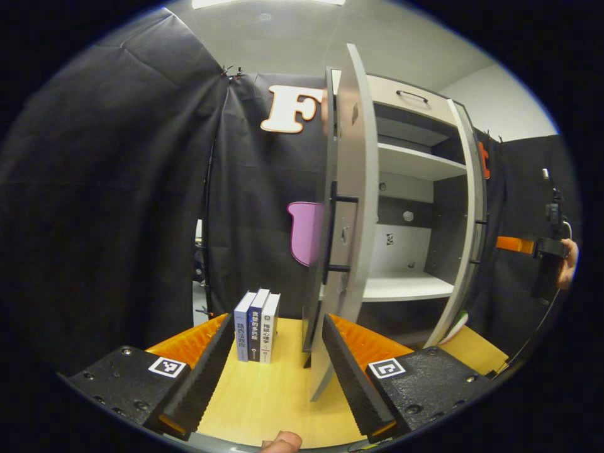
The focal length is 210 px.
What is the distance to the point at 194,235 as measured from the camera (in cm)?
67.1

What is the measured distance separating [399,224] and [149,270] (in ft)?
2.968

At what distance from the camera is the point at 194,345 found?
0.085 metres

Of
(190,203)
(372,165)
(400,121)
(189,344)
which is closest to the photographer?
(189,344)

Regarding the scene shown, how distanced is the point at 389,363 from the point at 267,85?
107.1 centimetres

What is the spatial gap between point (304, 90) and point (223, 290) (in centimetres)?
106.7

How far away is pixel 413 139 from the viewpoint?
2.113 feet

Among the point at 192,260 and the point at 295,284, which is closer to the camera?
the point at 192,260

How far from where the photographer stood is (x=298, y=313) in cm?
86.3

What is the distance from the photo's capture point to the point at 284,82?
2.365 ft

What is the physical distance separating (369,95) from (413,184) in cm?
61.5

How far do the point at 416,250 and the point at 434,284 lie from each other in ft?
0.659

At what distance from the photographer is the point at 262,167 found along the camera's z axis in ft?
2.512

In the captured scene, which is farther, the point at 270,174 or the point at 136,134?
the point at 270,174

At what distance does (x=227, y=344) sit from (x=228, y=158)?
0.781 metres

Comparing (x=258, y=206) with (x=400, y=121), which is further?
(x=258, y=206)

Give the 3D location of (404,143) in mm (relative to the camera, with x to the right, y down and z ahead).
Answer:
(431, -384, 684)

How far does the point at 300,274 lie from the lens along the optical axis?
0.823m

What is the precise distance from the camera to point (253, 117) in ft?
2.441

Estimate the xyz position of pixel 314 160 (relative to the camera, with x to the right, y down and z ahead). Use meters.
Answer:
(0.053, -0.299, 0.760)

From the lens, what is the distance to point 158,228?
52.4 cm

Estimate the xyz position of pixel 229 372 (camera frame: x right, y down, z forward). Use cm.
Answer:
(-21.5, 53.8, 45.6)

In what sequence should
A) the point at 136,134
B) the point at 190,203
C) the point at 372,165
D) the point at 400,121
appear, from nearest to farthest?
the point at 372,165, the point at 136,134, the point at 400,121, the point at 190,203
